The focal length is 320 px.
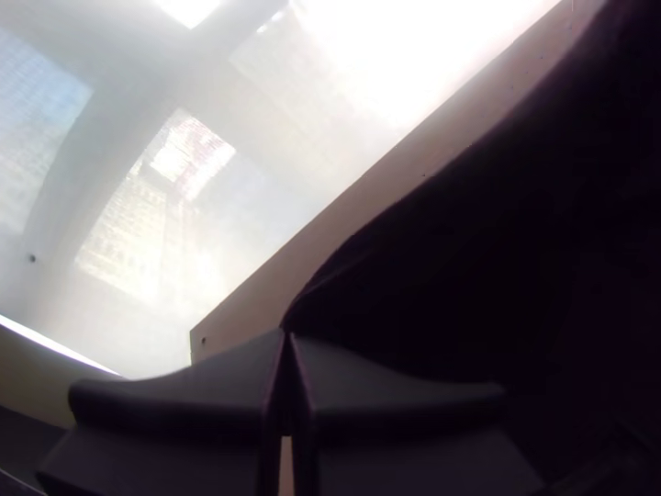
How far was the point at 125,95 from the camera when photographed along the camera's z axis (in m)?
0.257

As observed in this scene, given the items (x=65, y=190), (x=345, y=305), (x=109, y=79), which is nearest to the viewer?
(x=345, y=305)

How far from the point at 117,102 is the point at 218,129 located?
0.121 m

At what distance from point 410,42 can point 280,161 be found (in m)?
0.223

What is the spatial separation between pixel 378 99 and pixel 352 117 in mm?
39

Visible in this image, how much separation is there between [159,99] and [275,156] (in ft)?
0.499

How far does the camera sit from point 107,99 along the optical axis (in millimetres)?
251

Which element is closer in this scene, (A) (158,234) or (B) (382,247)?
(B) (382,247)

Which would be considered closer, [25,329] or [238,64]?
[238,64]

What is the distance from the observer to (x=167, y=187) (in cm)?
34.0

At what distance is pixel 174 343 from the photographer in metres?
0.519

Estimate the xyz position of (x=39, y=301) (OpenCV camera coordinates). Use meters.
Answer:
(-0.487, 0.091, 0.360)

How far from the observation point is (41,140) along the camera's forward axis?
0.783ft

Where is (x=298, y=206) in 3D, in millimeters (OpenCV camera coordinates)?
(-40, -54, 407)

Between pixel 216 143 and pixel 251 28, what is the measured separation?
13.8 cm

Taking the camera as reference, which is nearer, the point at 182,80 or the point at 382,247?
the point at 382,247

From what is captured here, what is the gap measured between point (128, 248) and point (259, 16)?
1.110 feet

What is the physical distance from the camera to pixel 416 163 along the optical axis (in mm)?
234

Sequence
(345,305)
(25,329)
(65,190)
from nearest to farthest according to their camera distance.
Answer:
(345,305) → (65,190) → (25,329)

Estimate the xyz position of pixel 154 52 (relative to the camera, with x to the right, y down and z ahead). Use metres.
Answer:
(-0.172, -0.205, 0.243)

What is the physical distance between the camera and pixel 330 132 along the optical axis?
1.181 ft

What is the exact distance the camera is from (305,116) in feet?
1.123

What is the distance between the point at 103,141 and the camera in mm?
276
